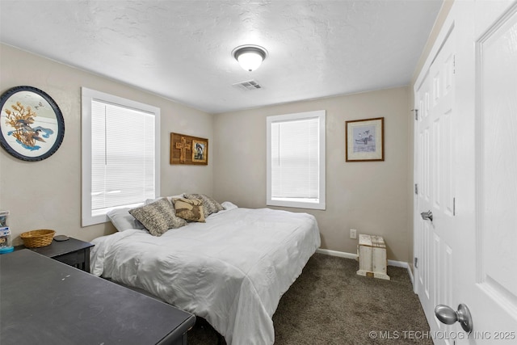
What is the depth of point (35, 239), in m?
1.978
